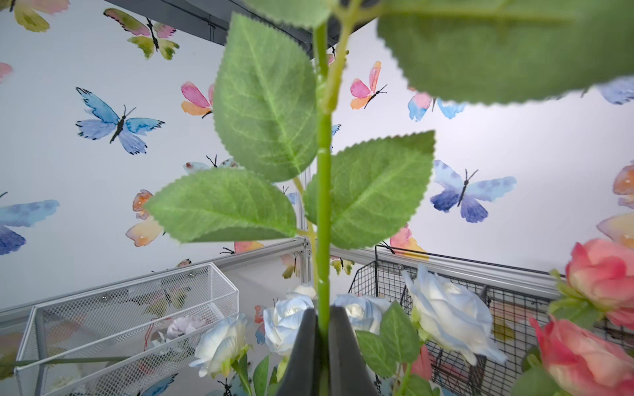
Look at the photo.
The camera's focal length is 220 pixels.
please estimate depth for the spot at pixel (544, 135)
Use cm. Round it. 36
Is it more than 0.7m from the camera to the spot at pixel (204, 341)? no
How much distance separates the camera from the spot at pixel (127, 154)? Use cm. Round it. 47
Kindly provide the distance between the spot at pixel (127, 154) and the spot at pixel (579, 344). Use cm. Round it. 72
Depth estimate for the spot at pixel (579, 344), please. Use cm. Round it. 19
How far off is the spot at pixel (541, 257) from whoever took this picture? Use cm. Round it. 37
